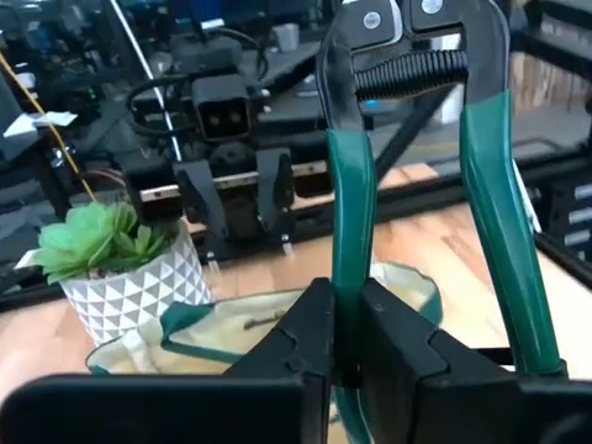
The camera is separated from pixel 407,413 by 62 mm.
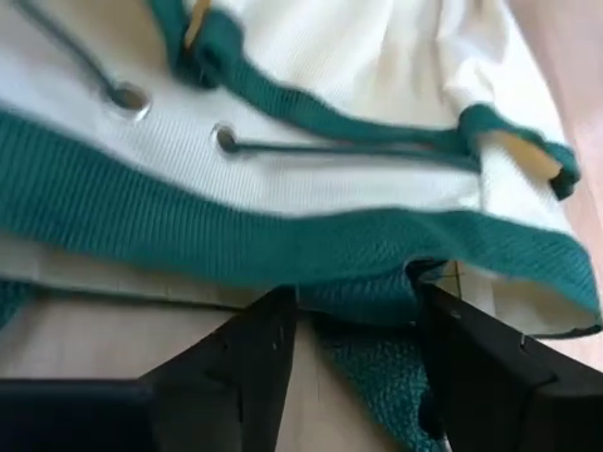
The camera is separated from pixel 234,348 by 68 mm.
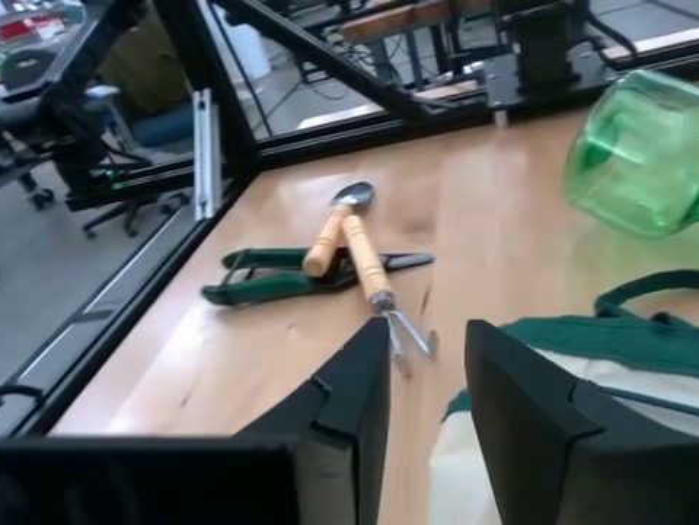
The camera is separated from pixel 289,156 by 574 mm.
